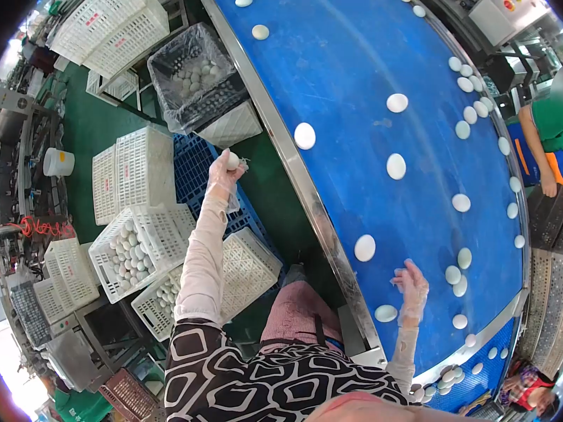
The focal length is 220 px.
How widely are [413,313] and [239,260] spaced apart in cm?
78.8

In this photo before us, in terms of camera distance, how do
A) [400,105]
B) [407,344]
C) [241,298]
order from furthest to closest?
[241,298] → [400,105] → [407,344]

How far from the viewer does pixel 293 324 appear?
57.0 cm

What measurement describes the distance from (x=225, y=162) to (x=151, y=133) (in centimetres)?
82.2

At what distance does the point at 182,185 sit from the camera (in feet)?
4.165

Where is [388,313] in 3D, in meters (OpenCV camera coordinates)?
(0.268, 0.260, 0.451)

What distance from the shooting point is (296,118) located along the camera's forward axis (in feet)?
1.573

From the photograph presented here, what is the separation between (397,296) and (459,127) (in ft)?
1.680

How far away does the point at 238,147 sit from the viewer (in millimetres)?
1450

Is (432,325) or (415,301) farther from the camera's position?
(432,325)

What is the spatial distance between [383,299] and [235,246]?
0.705 metres

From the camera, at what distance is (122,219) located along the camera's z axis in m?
0.795

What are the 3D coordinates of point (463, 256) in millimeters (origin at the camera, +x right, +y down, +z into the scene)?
(507, 127, 434)

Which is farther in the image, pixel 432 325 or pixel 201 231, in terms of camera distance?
pixel 432 325

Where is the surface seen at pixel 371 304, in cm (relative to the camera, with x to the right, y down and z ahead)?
(22.6, 23.6, 47.6)

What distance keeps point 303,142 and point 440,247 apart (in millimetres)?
457

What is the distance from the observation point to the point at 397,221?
471mm

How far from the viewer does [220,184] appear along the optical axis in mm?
467

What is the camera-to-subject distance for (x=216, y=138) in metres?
1.159

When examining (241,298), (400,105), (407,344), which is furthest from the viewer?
(241,298)

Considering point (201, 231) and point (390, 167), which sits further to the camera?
point (390, 167)

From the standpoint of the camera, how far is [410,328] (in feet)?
1.195

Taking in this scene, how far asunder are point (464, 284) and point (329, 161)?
0.534 metres
